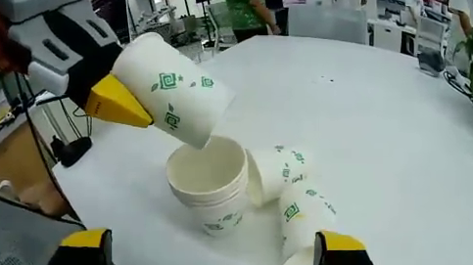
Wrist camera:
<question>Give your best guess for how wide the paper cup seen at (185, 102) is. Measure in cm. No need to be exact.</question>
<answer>5 cm</answer>
